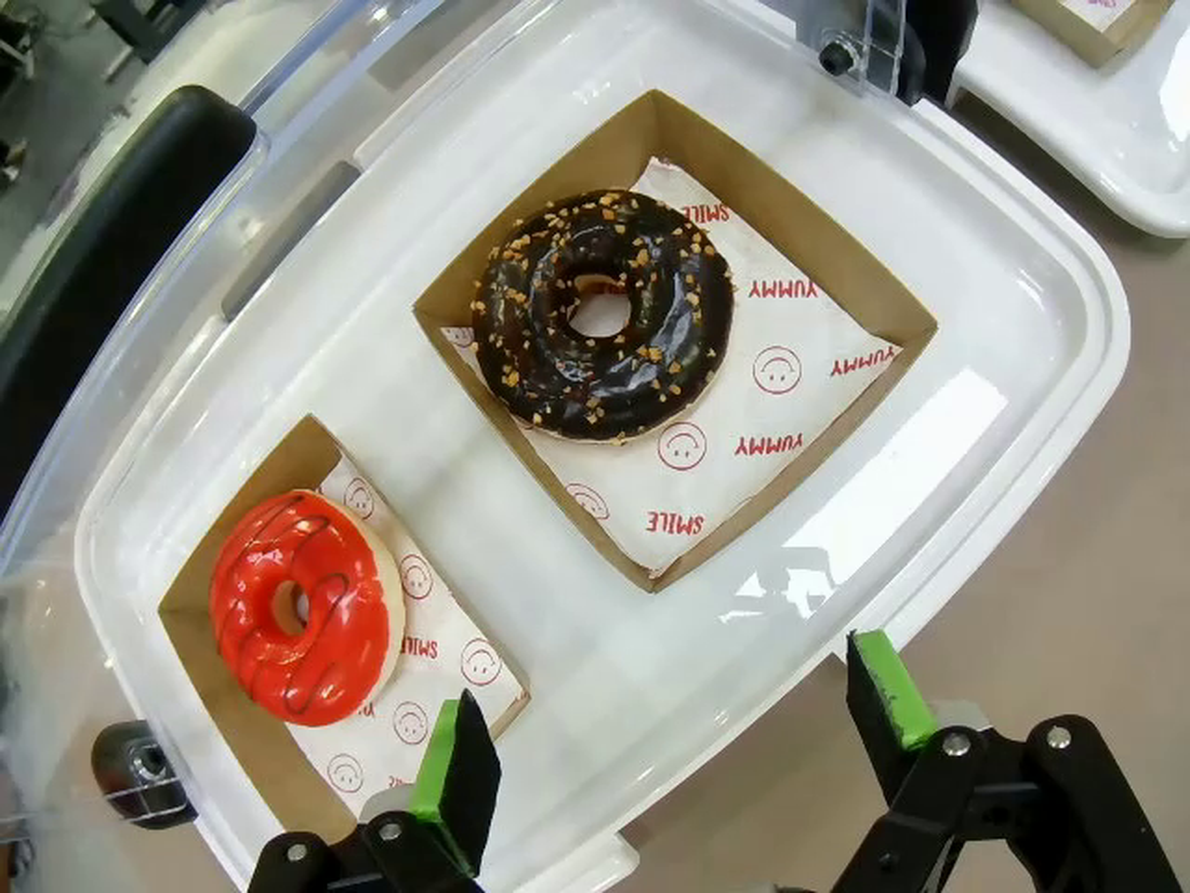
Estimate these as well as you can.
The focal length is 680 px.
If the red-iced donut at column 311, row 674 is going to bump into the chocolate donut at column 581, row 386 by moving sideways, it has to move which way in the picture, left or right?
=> Right.
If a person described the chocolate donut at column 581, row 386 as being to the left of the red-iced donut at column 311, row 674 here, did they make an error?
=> Yes.
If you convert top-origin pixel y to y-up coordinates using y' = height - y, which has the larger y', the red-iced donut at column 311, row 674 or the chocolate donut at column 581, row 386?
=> The chocolate donut.
